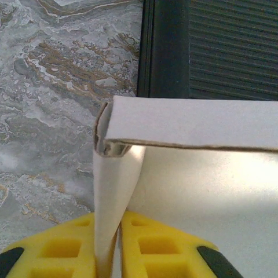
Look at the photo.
In this image, the depth of the paper box at column 195, row 121 is roughly 2.2 inches.
Measured against the claw, the paper box at column 195, row 121 lies right.
In the camera picture, the vertical way to aim at the paper box at column 195, row 121 is up.
